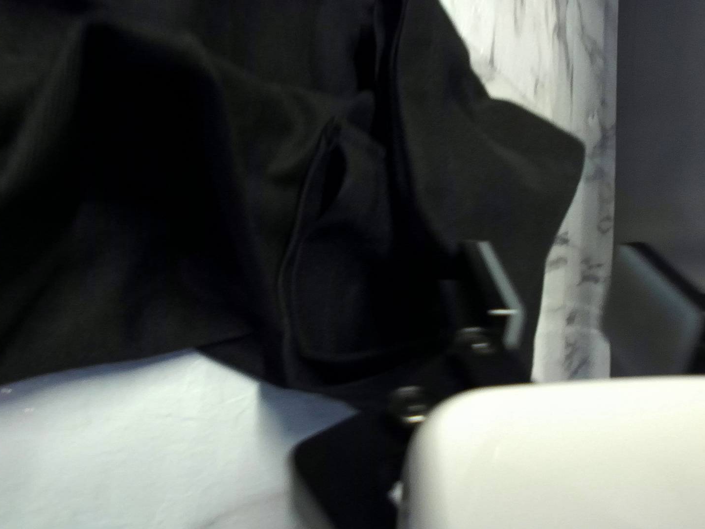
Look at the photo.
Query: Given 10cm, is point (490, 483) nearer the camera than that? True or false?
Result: true
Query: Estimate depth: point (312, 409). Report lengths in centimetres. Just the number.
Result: 22.7
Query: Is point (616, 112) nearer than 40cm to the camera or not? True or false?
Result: false
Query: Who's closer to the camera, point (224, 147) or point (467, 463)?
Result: point (467, 463)
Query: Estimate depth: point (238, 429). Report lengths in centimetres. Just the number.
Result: 19.6
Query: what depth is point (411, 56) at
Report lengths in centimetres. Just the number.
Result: 21.7
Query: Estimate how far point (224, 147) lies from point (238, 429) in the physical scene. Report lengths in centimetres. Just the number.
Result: 12.1
